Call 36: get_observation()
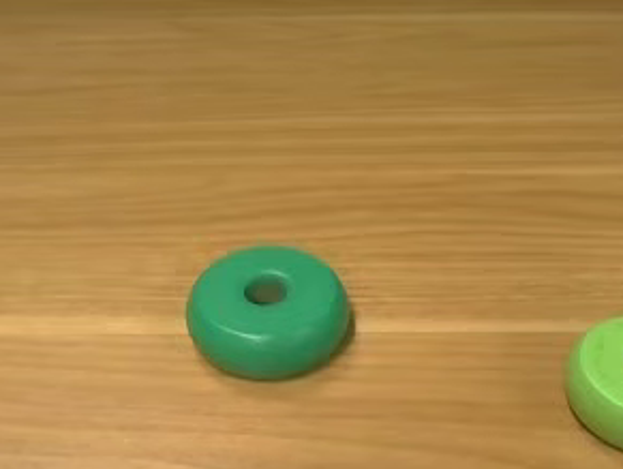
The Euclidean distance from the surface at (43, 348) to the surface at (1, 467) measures 5 centimeters.
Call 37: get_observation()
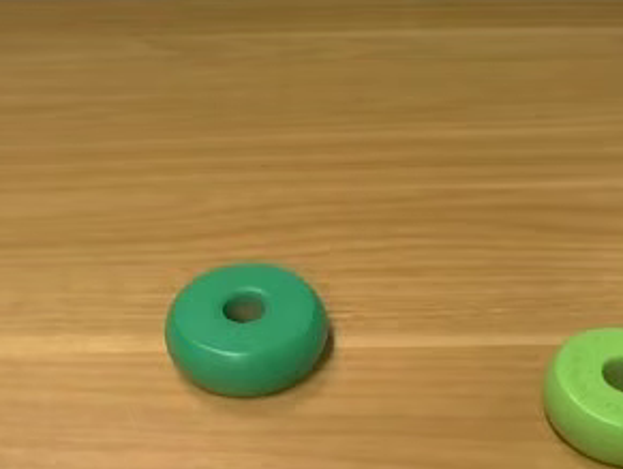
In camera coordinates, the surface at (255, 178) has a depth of 41 centimeters.
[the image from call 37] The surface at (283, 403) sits 29 centimeters from the camera.
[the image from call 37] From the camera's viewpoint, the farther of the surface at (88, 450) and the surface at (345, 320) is the surface at (345, 320).
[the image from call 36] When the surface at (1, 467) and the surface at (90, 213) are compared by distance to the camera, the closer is the surface at (1, 467).
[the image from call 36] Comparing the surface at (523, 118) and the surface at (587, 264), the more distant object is the surface at (523, 118).
